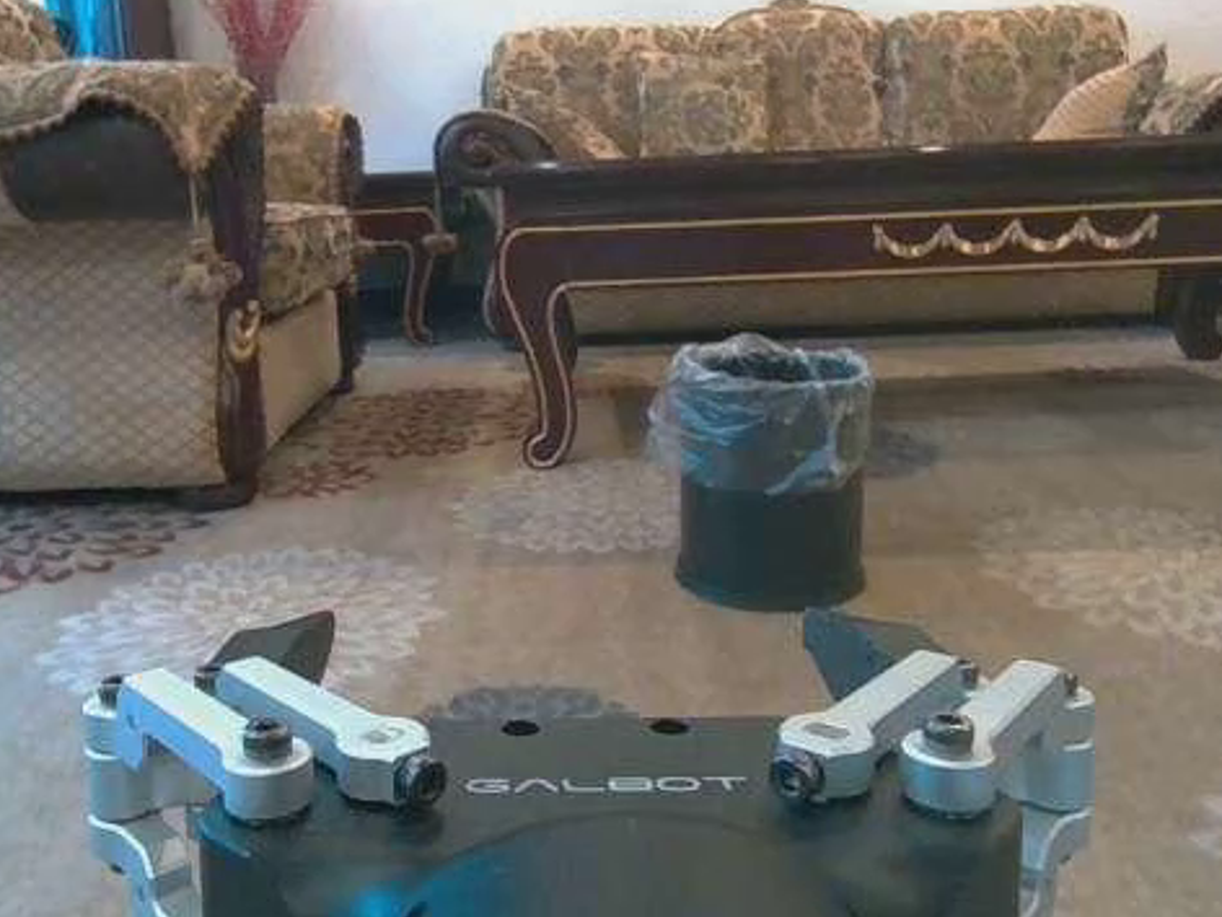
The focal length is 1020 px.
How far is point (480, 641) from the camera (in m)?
1.115
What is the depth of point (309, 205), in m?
2.005
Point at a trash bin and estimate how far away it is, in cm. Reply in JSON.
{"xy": [759, 420], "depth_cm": 111.2}
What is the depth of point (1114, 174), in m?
1.608
